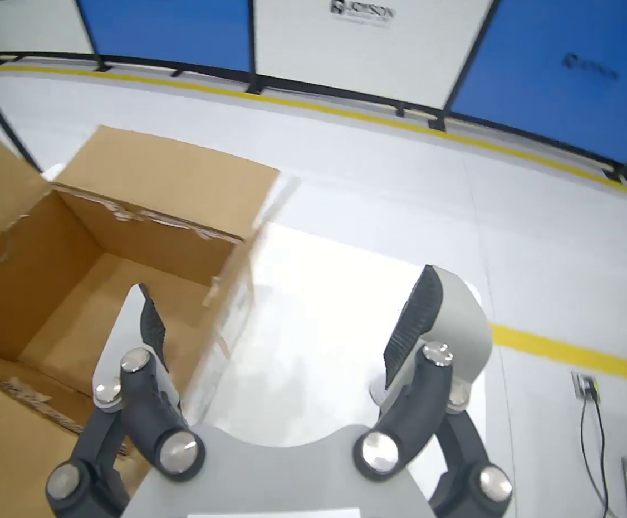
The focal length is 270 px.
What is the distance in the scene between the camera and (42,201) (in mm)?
323

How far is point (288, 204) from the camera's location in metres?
1.48

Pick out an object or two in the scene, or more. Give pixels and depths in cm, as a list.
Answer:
- bare table (322, 309): 44.5 cm

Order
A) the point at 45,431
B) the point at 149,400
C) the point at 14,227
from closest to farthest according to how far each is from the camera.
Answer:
the point at 149,400, the point at 45,431, the point at 14,227

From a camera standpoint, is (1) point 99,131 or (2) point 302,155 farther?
(2) point 302,155

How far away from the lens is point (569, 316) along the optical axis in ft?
4.21

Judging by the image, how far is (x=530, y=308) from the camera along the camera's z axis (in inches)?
50.39

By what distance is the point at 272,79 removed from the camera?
213.0 centimetres

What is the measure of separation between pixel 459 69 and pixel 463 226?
1.19 m

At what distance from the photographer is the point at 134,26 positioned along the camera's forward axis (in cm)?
190.9

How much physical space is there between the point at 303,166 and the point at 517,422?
1.58 metres

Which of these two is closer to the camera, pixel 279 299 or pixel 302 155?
pixel 279 299

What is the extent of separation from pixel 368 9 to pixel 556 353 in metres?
2.20

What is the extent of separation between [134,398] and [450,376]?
0.08 meters

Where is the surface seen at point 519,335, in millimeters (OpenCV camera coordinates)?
(886, 339, 1183)

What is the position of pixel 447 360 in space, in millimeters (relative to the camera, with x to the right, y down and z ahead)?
(36, 28, 75)

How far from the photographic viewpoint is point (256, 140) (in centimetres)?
177.5

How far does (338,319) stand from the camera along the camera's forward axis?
439mm
